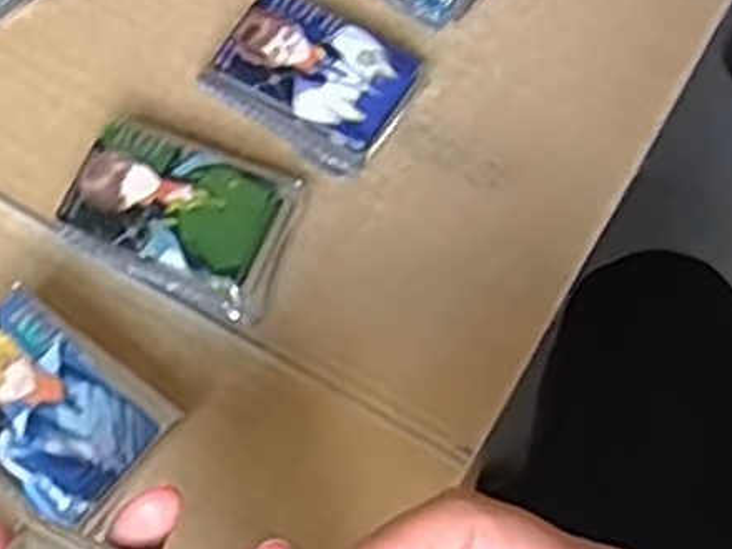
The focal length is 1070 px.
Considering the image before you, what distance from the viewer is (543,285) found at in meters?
0.472

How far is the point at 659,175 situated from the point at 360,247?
0.860 m

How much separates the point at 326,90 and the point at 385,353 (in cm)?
12.5

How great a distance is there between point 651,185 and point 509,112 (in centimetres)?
78.8

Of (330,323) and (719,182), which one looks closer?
(330,323)

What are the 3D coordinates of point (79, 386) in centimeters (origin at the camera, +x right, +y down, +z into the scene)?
(-11.2, 4.4, 42.7)

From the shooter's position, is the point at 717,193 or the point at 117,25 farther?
the point at 717,193

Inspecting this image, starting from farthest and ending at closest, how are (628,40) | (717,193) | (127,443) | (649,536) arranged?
(717,193)
(649,536)
(628,40)
(127,443)

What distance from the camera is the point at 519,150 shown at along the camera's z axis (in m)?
0.500

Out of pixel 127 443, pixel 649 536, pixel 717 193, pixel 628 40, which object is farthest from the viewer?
pixel 717 193

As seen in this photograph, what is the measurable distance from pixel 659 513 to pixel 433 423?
1.085ft

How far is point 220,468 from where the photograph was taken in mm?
438

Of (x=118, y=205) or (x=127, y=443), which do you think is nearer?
(x=127, y=443)

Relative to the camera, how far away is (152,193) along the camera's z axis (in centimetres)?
47.2

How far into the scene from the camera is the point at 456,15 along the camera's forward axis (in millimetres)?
523

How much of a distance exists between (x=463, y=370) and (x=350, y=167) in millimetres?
108

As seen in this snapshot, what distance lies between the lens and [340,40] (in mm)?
503

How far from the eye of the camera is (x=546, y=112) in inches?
20.06

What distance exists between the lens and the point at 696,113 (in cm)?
129.0

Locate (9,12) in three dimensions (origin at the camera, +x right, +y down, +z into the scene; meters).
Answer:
(-0.174, -0.128, 0.531)

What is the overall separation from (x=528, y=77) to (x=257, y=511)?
0.243 meters

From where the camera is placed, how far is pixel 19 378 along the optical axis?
42.6 cm

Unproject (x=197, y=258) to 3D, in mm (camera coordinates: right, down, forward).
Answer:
(-72, -7, 464)
